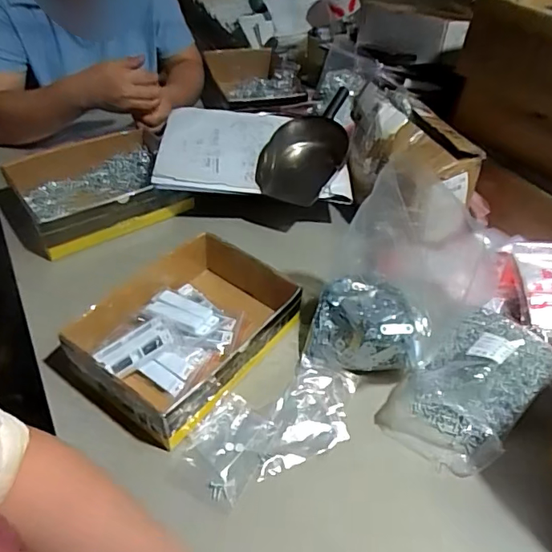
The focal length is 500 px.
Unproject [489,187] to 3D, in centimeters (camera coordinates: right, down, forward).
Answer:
(34.9, -14.5, 81.2)

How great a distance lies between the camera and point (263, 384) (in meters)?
0.631

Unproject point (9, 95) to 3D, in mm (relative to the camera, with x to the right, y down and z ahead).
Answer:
(-458, -311, 889)

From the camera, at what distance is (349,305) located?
2.115 feet

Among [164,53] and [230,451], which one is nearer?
[230,451]

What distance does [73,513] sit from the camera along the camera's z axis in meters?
0.367

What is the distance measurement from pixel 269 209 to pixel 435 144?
0.275 metres

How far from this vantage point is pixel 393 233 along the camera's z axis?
62.1cm

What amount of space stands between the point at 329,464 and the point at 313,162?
49.6 cm

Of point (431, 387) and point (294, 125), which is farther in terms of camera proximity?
point (294, 125)

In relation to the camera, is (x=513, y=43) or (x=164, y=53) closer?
(x=513, y=43)

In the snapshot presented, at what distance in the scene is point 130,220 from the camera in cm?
78.5

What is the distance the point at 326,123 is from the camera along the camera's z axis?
2.685ft

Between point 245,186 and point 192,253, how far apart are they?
135 millimetres

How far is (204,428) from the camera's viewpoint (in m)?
0.572

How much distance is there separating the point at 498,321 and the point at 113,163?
2.197 feet

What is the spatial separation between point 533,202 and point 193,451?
61.9 centimetres

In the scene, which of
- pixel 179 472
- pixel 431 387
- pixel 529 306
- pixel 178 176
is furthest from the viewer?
pixel 178 176

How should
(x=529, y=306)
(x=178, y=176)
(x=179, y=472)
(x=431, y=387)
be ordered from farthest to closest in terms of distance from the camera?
(x=178, y=176)
(x=529, y=306)
(x=431, y=387)
(x=179, y=472)

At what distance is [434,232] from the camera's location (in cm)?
79.0

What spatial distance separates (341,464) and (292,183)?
0.476 metres

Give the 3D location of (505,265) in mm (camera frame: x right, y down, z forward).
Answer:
(342, -15, 736)

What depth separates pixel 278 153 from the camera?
85.2 cm
